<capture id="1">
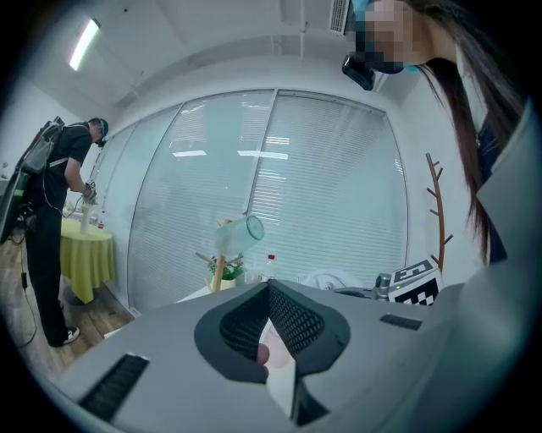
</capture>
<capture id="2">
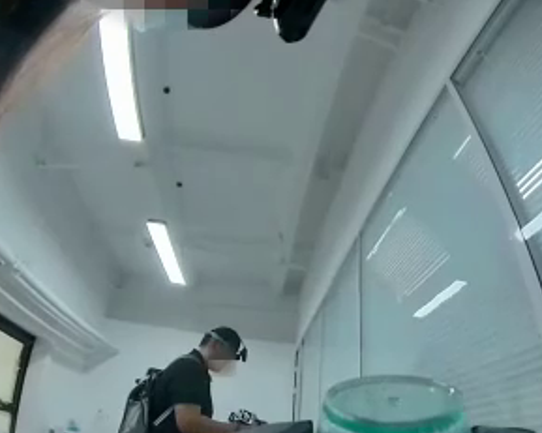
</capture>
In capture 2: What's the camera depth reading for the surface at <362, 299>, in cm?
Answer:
146.9cm
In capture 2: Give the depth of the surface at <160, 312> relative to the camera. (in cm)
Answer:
438.6cm
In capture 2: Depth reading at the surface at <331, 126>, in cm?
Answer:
253.2cm
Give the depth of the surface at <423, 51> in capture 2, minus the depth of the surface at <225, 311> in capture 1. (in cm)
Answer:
131.3cm
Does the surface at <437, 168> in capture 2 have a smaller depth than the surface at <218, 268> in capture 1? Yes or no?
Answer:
no
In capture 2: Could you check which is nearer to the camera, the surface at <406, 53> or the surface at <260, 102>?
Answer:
the surface at <406, 53>
